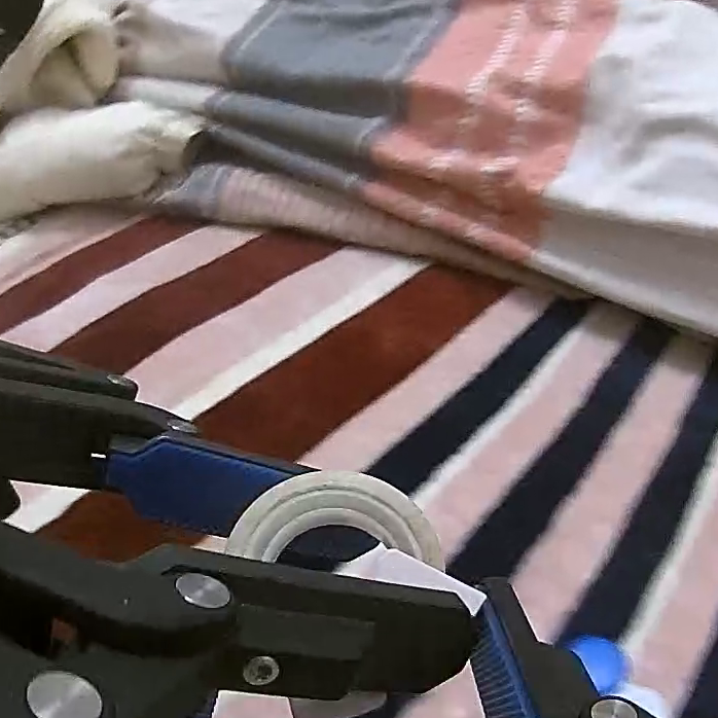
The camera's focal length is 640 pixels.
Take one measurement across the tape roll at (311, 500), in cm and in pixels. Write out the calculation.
Physical span: about 3.7 cm
Edge pixels: (242, 513), (429, 522)
Apparent span = sqrt((429 - 242)^2 + (522 - 513)^2) = 187 px
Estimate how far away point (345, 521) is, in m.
0.117
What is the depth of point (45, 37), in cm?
53.2
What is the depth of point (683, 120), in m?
0.389
